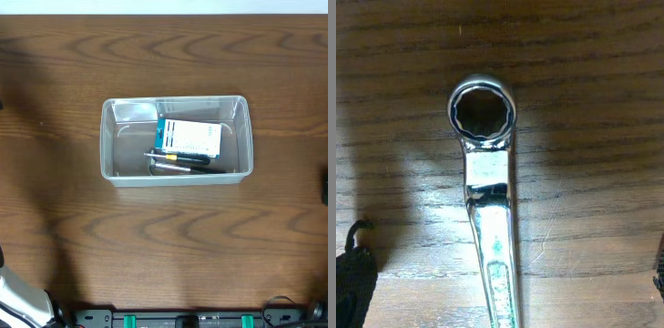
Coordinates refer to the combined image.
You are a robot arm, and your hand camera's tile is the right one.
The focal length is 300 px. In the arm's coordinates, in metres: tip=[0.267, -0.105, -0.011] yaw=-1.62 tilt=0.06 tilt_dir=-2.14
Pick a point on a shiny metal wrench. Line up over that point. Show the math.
Shiny metal wrench: at (491, 201)
Going straight down, the gripper lands at: (513, 271)
Gap right in the picture ~ -0.006 m
Gap up in the picture ~ 0.033 m
Picture right, in the arm's axes = (cos(yaw), sin(yaw)) = (cos(-1.62), sin(-1.62)) = (-0.049, -0.999)
Picture up, in the arm's axes = (-sin(yaw), cos(yaw)) = (0.999, -0.049)
Move = gap right * picture right + gap up * picture up = -0.006 * (-0.049, -0.999) + 0.033 * (0.999, -0.049) = (0.033, 0.004) m
New position = tip + move = (0.267, -0.105) + (0.033, 0.004) = (0.300, -0.101) m
Distance to move = sqrt(0.033**2 + 0.004**2) = 0.033 m
Lined up to begin with (within 0.02 m)? 0.033 >= 0.02, so no
